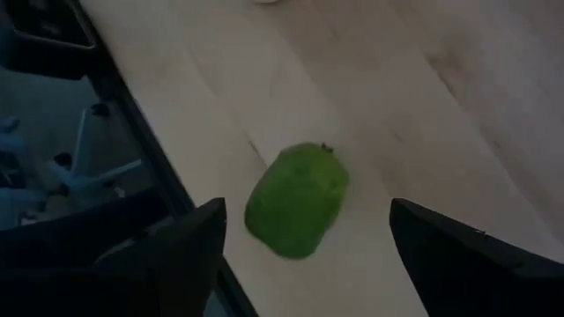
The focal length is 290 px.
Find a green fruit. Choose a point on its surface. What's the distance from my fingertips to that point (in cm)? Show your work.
Where the fingertips would meet: pixel (312, 209), depth ≈ 10.9 cm
Green fruit: pixel (297, 199), depth ≈ 11.5 cm
Forward = object depth - fingertip depth = 11.5 - 10.9 = 0.6 cm
Right of the fingertips ≈ -0.6 cm
Down from the fingertips ≈ -0.3 cm
Distance = √(forward² + right² + down²) = √(0.6² + (-0.6)² + (-0.3)²) = 0.9 cm
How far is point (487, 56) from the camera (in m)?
0.116
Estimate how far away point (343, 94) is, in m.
0.139
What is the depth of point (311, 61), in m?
0.143
